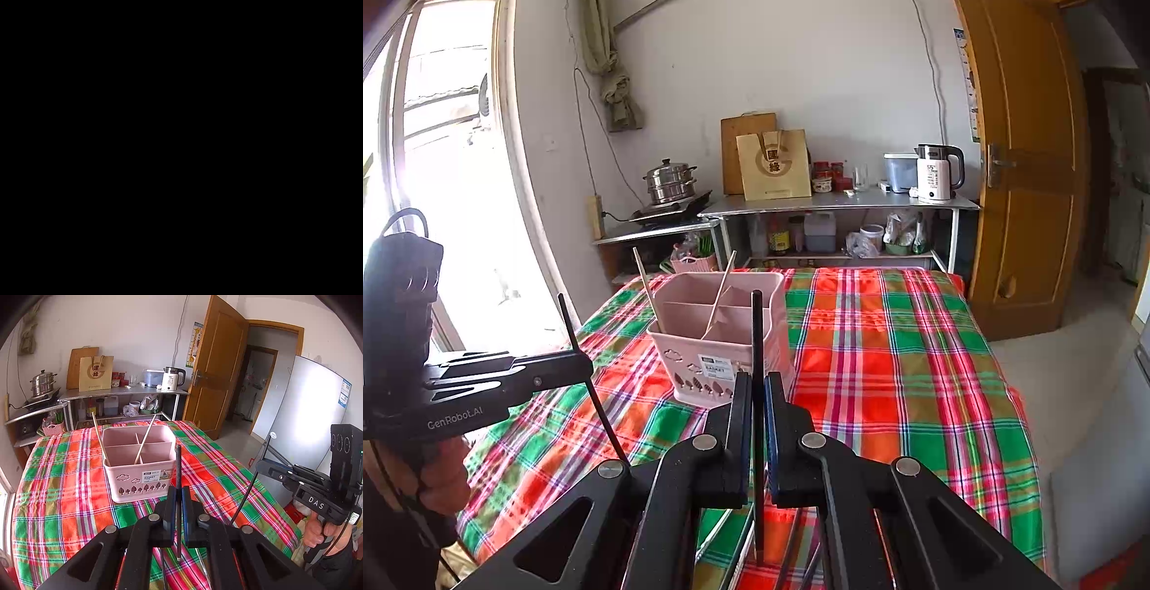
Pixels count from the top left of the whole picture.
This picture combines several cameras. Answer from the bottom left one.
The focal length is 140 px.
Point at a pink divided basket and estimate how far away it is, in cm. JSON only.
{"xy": [138, 473], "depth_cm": 26.1}
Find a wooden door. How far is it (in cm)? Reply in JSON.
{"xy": [217, 370], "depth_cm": 135.1}
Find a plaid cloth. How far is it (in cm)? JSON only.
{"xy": [67, 476], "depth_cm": 29.3}
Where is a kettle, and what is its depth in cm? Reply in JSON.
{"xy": [173, 378], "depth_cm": 114.3}
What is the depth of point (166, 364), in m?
1.431
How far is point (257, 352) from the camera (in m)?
2.294
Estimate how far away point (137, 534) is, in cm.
6.2
